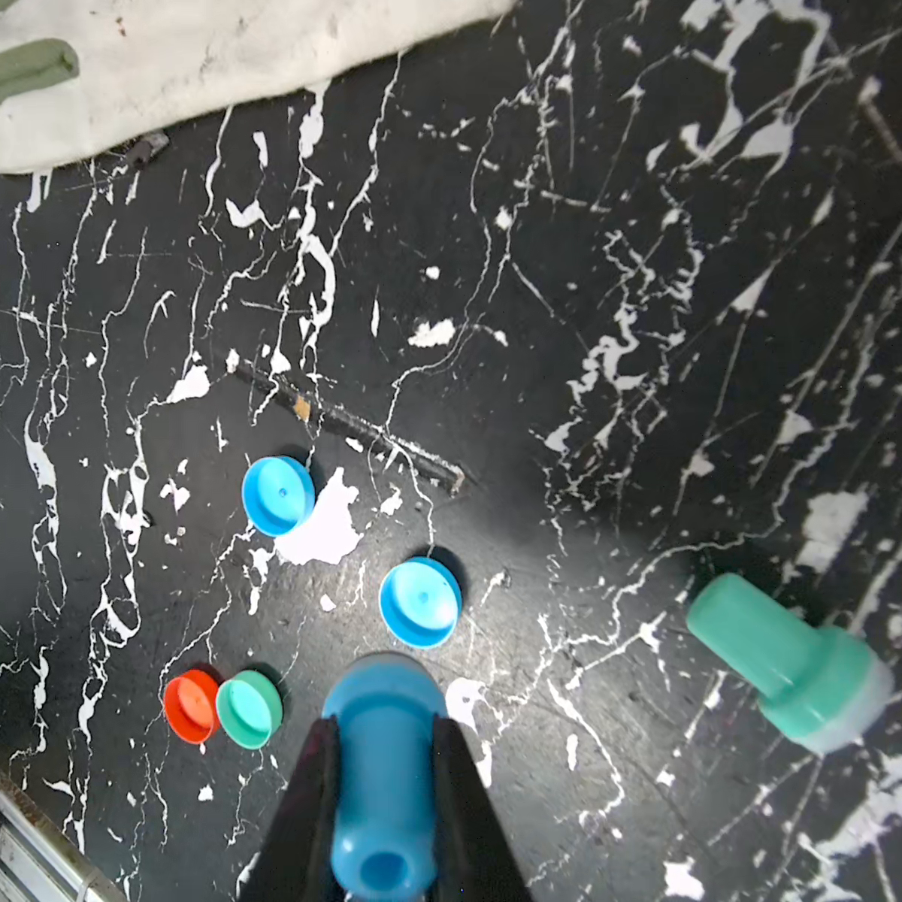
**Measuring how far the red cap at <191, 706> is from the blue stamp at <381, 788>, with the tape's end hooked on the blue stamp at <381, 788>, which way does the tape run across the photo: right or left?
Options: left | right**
left

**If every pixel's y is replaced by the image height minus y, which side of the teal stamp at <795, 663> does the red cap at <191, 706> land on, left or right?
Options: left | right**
left

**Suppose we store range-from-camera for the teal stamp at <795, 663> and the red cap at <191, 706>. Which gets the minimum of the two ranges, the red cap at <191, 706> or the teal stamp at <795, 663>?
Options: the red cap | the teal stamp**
the teal stamp

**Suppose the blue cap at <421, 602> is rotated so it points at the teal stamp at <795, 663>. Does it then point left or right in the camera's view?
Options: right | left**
right

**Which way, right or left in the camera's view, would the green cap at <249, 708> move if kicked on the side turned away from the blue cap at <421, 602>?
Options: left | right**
right

